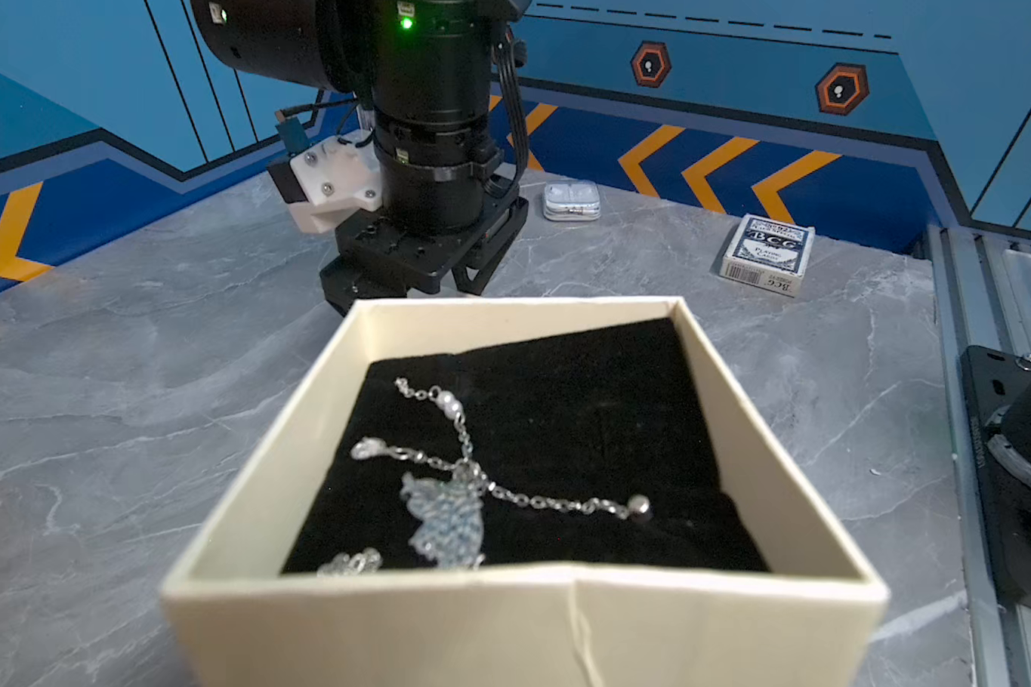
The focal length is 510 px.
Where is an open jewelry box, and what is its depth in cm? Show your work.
Location: (523, 649)
Opposite edges: (203, 529), (840, 524)
Apparent size = sqrt((840 - 203)**2 + (529 - 524)**2) = 637 px
Actual size ~ 8.1 cm
Depth = focal length * actual size / apparent size = 510 * 8.1 / 637 = 6.5 cm
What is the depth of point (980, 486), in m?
0.30
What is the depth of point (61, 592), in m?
0.25
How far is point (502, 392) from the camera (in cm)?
12.7
